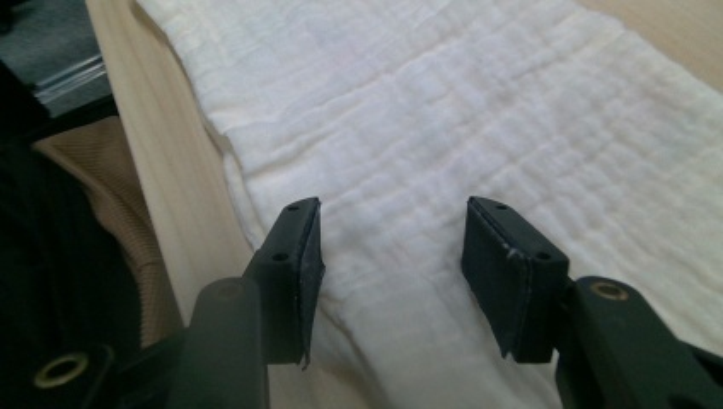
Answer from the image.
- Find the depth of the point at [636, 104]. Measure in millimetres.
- It's 128 millimeters away.
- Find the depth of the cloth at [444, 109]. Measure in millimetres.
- It's 134 millimeters away.
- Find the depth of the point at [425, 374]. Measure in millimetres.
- It's 103 millimeters away.
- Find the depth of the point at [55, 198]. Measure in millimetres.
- It's 222 millimeters away.
